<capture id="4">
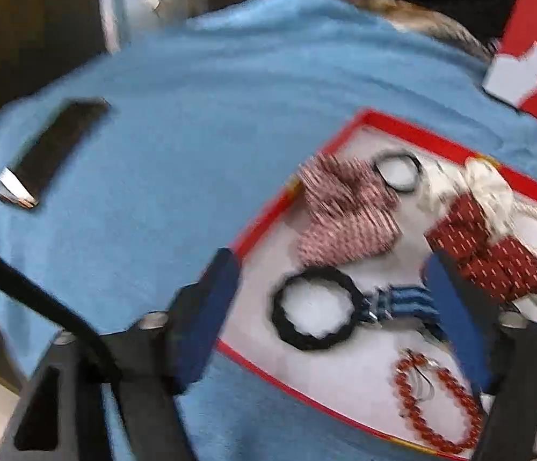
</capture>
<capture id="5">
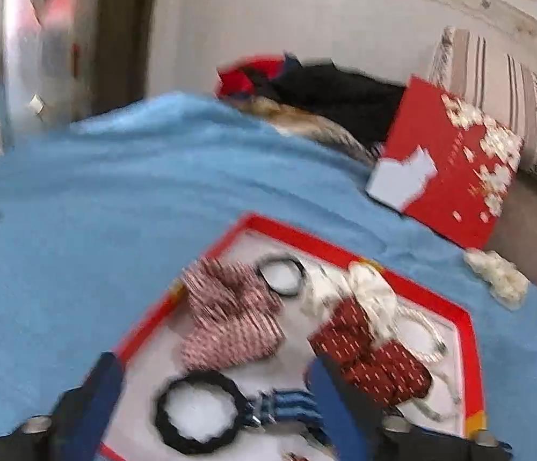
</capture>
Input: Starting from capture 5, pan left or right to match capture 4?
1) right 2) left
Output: 2)
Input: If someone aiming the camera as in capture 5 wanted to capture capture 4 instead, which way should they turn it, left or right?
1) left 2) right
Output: 1)
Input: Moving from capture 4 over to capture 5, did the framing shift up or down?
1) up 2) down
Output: 1)
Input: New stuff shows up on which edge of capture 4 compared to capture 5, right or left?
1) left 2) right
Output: 1)
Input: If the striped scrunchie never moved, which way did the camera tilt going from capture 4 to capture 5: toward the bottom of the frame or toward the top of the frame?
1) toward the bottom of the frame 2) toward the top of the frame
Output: 2)
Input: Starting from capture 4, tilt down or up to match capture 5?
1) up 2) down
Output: 1)
